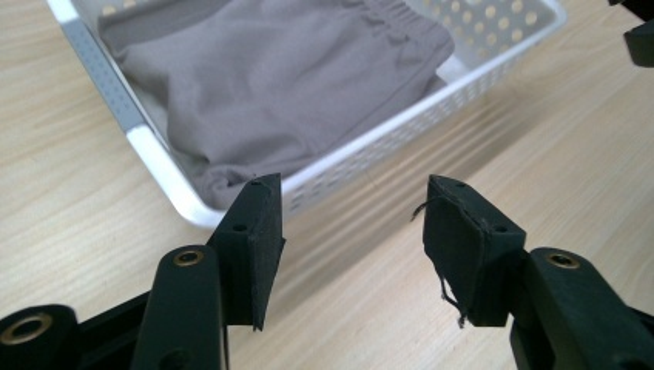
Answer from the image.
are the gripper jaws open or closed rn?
open
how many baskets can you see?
one
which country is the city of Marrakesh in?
Marrakesh is in Morocco.
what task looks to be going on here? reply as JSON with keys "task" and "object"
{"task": "probably picking up or placing laundry", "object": "grey garment"}
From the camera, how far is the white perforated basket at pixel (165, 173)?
14.8 centimetres
